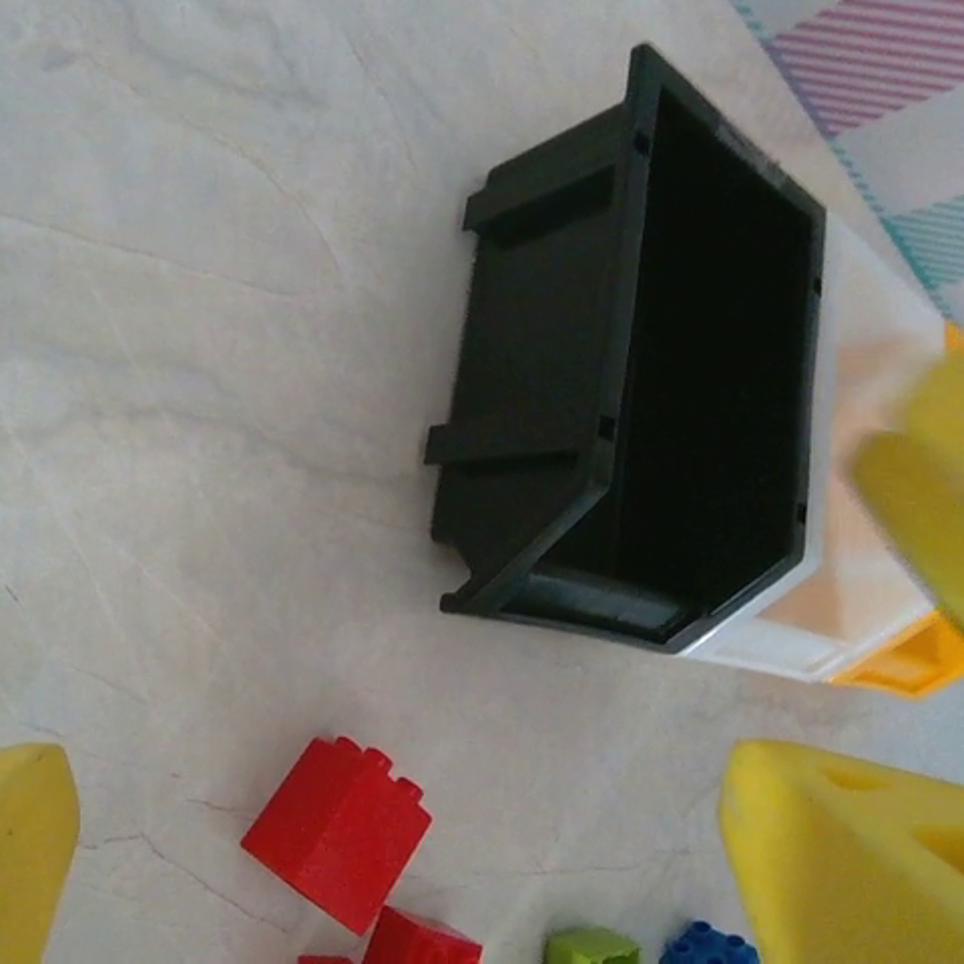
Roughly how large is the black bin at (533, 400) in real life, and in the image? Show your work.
True size ≈ 18.3 cm
Endpoints: (597, 636), (690, 85)
Apparent size = √((690 - 597)² + (636 - 85)²) = 559 px
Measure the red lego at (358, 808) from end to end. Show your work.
True size ≈ 4.3 cm
Endpoints: (299, 892), (391, 763)
Apparent size = √((391 - 299)² + (892 - 763)²) = 158 px
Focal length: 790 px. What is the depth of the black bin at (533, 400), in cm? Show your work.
Depth = focal length × true size / apparent size = 790 × 18.3 / 559 = 25.9 cm
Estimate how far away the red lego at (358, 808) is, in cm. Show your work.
Depth = focal length × true size / apparent size = 790 × 4.3 / 158 = 21.5 cm
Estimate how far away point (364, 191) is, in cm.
27.2
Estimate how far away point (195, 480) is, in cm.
23.0
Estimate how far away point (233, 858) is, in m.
0.23
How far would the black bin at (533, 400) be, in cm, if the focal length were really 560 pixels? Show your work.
Depth = focal length × true size / apparent size = 560 × 18.3 / 559 = 18.3 cm
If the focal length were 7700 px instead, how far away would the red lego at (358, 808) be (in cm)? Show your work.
Depth = focal length × true size / apparent size = 7700 × 4.3 / 158 = 209.6 cm
